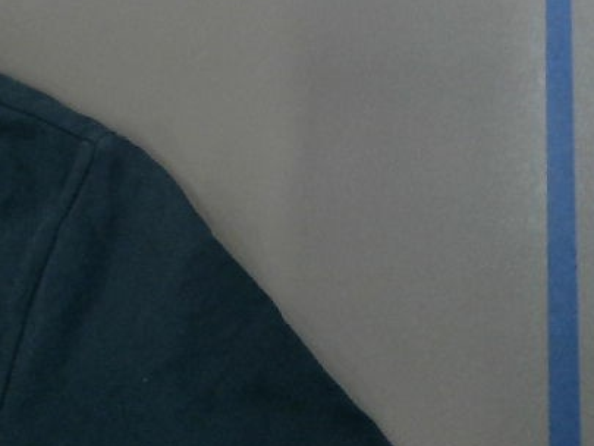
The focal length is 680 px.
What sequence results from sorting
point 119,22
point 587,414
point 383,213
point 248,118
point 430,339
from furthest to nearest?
1. point 119,22
2. point 248,118
3. point 383,213
4. point 430,339
5. point 587,414

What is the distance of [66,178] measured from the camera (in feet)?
1.00

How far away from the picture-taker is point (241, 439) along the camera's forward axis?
0.808 feet

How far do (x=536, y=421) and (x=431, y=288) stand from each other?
5.8 centimetres

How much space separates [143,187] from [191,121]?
3.7 centimetres

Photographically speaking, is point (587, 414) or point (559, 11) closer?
point (587, 414)

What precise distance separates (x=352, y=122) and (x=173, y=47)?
9.9 centimetres

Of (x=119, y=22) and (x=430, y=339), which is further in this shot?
(x=119, y=22)

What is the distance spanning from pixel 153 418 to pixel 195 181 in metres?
0.10

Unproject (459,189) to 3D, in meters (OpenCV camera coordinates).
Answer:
(0.063, -0.013, 0.259)

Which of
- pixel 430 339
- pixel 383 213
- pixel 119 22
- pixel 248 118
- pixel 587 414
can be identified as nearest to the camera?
pixel 587 414

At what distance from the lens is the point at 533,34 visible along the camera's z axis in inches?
10.81

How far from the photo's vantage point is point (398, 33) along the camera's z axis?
29.2 cm

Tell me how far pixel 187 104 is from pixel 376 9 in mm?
95

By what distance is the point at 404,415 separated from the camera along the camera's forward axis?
236mm

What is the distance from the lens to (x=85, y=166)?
30.0 cm

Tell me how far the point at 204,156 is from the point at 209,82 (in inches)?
1.46

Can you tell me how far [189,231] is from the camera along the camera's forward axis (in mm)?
280

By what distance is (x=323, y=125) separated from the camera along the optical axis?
0.938 feet

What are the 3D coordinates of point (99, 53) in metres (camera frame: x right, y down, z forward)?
(-0.095, -0.082, 0.333)

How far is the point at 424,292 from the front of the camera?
0.25 meters

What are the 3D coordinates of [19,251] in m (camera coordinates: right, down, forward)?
(-0.118, 0.012, 0.299)

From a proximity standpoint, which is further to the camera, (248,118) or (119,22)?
(119,22)
